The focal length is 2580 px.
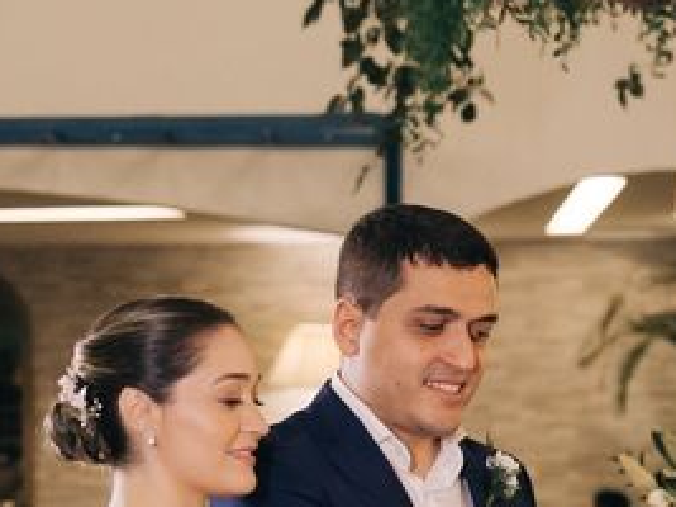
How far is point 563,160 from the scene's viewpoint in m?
9.66

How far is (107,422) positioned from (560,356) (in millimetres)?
11441

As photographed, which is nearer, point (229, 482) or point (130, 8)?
point (229, 482)

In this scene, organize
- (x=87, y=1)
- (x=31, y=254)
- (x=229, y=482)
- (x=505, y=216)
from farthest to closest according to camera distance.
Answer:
(x=31, y=254), (x=505, y=216), (x=87, y=1), (x=229, y=482)

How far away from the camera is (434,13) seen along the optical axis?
4746mm

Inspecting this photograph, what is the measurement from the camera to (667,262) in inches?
582

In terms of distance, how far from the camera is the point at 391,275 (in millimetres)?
3583

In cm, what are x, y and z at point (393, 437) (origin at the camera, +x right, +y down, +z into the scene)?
(8, 26, 360)

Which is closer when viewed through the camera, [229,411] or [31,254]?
[229,411]

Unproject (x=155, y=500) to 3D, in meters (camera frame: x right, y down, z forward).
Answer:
(-0.24, 0.33, 3.45)

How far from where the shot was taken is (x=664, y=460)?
5.67 m

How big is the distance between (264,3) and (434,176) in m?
0.91

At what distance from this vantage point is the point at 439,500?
3718mm

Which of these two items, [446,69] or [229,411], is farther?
[446,69]

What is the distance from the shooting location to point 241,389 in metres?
3.52

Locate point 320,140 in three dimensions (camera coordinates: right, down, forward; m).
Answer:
(-0.07, -0.42, 9.72)

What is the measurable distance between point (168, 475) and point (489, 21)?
147 cm

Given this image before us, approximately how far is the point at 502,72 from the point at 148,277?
17.7ft

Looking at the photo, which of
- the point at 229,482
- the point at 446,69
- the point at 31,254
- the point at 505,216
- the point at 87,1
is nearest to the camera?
the point at 229,482

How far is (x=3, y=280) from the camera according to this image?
14.9 metres

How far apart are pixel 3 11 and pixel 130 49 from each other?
0.48 metres

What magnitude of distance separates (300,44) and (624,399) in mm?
5368

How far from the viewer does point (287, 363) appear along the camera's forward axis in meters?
10.4
